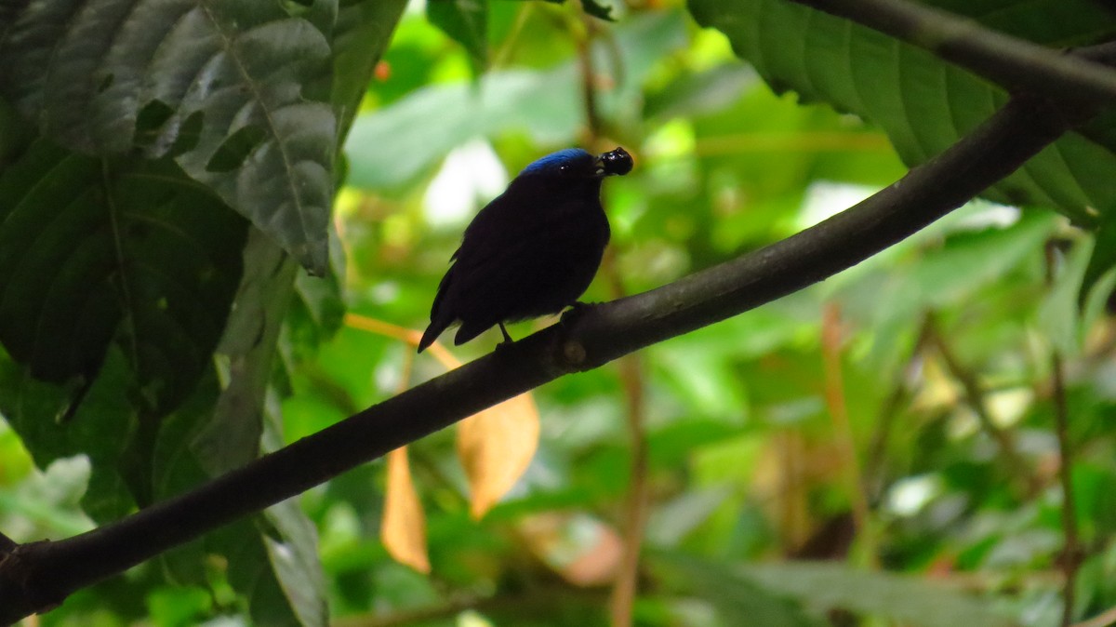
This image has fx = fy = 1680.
> Tell me the width of the bird at (528, 247) in the real world. Give it in centimeters. Roughly is fine.
4cm.
> Tell me which of the bird at (528, 247) and the dry brown leaf at (403, 515) is more distant from the lens.
The dry brown leaf.
> Distance, the bird at (528, 247) to the dry brown leaf at (403, 515) in centimeters? Roughly is fine.
15cm.
> Can you estimate how long the bird at (528, 247) is in centimeters? Roughly is fine.
9cm.
